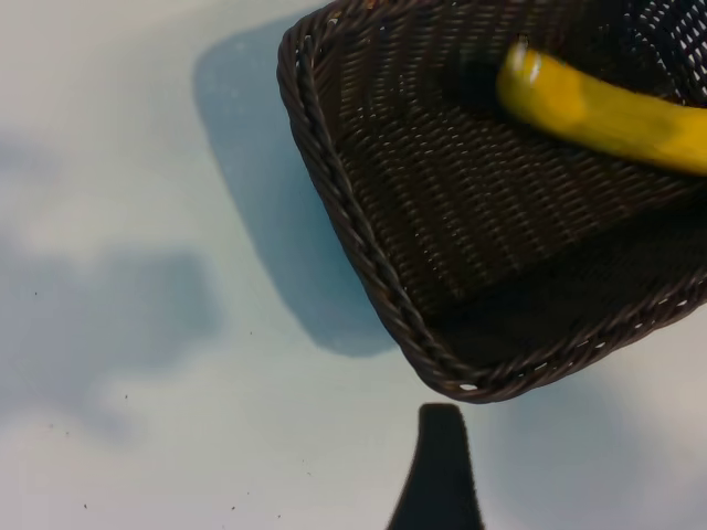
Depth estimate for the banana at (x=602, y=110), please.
Looks like 36.4 centimeters.
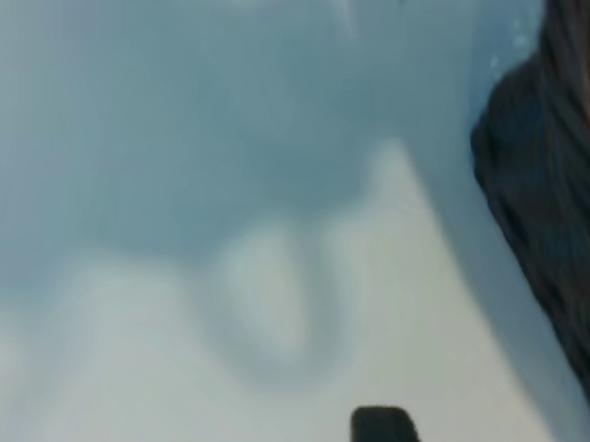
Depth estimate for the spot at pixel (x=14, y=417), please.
Looks like 22.9 centimeters.
